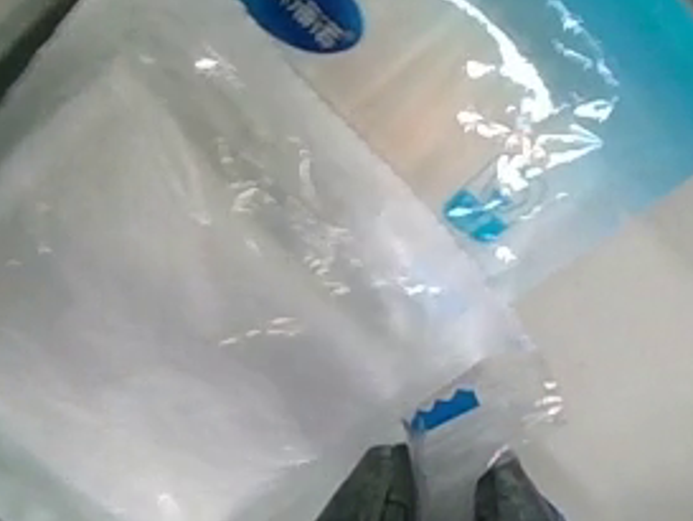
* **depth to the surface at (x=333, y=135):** 18.8 centimeters
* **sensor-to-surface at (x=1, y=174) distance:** 18.7 centimeters
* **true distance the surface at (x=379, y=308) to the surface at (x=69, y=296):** 5.4 centimeters
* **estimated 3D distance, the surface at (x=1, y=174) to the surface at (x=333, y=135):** 5.5 centimeters
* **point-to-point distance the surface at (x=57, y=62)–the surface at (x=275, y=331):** 5.7 centimeters
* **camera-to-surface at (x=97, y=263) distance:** 19.1 centimeters
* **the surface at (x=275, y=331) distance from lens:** 19.4 centimeters
